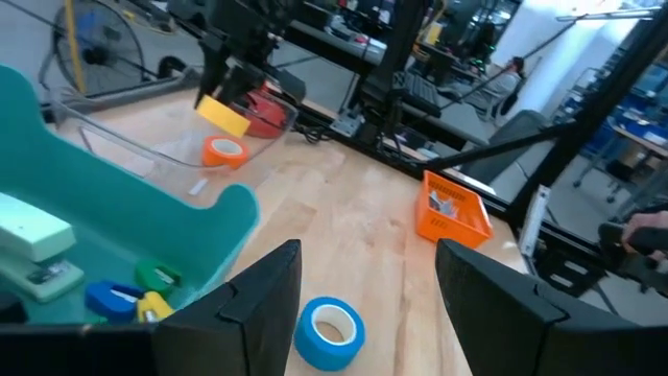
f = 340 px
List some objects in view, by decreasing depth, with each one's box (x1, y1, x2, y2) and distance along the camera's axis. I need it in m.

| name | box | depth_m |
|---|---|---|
| red object | [245, 92, 286, 139] | 0.605 |
| orange plastic basket | [415, 171, 493, 249] | 0.575 |
| orange tape roll | [202, 136, 249, 169] | 0.488 |
| clear plastic bin | [50, 90, 297, 207] | 0.481 |
| teal plastic bin | [0, 66, 259, 324] | 0.296 |
| blue tape roll | [294, 297, 365, 371] | 0.280 |

